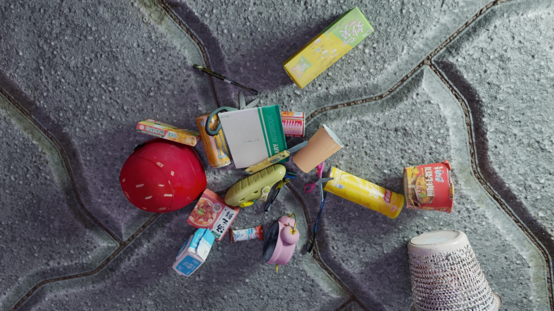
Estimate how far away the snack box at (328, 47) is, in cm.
95.0
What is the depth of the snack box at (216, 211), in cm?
112.8
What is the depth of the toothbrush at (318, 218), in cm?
113.2
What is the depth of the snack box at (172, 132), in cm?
106.0
